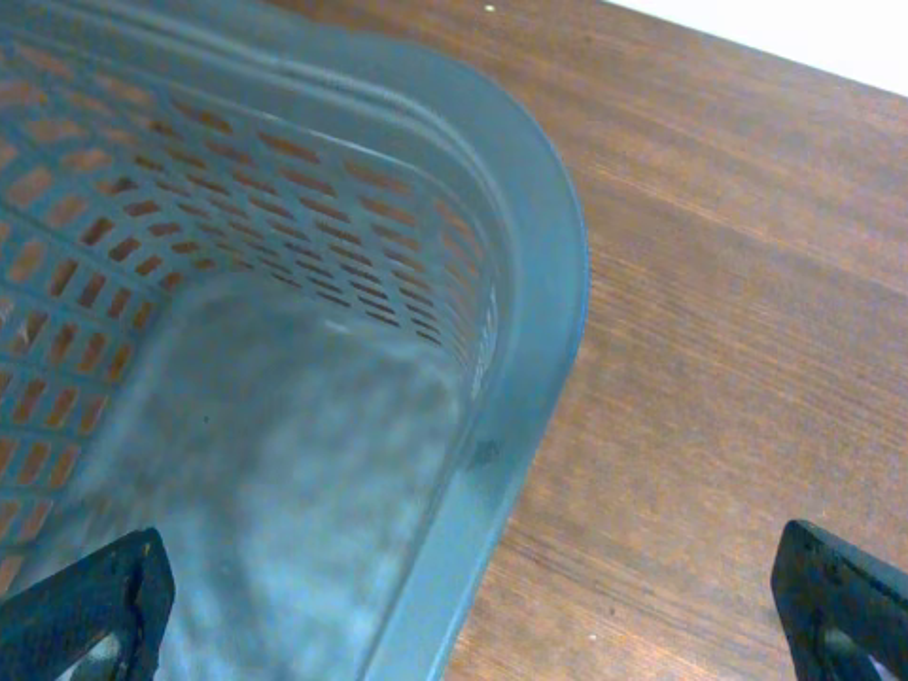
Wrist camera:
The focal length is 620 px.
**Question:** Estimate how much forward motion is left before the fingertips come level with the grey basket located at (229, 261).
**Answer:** 0.326 m

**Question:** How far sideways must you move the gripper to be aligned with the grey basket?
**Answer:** left by 0.167 m

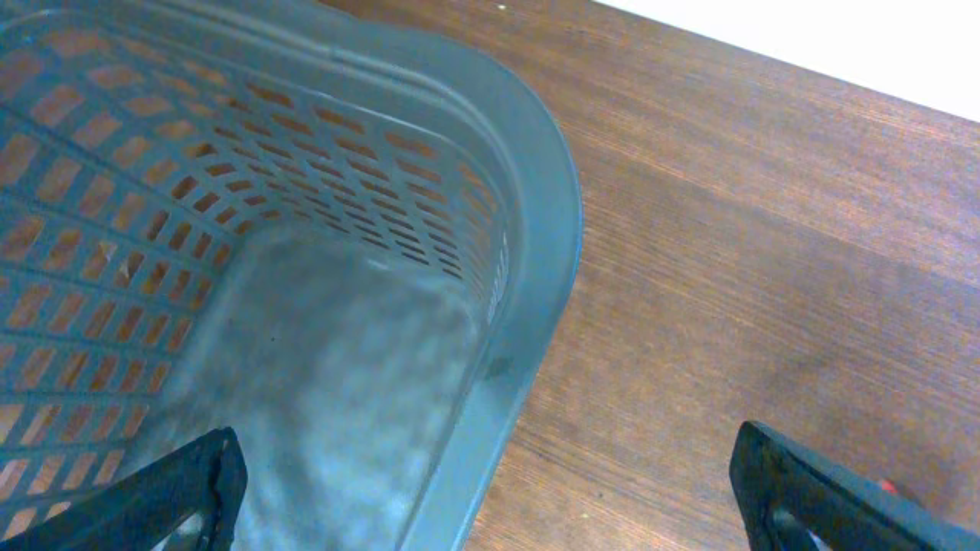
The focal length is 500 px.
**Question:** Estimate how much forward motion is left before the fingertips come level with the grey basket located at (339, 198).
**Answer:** 0.244 m

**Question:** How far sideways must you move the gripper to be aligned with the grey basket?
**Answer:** left by 0.099 m

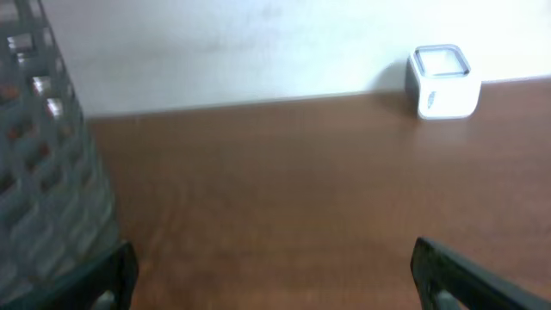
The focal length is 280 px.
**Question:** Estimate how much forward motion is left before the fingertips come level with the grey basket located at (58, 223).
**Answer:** 0.107 m

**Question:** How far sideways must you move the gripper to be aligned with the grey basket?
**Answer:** left by 0.177 m

